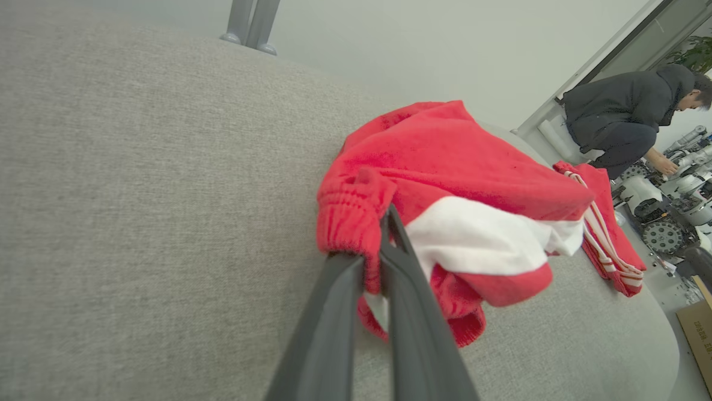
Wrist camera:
Compute the depth of the garment at (459, 162) in camera coordinates.

about 0.14 m

How much deeper does the spot at (615, 180) sit in the image than the spot at (657, 382)?

about 1.76 m

If you measured from the camera, would the spot at (123, 251) or the person at (632, 119) be closer?

the spot at (123, 251)

Which has the larger depth value, the spot at (140, 379) or the spot at (573, 124)?

the spot at (573, 124)

What's nearer the camera in this picture, the spot at (146, 158) or the spot at (65, 21)?

the spot at (146, 158)

Find the distance between the garment at (459, 162) and the person at (632, 119).

about 2.43 m

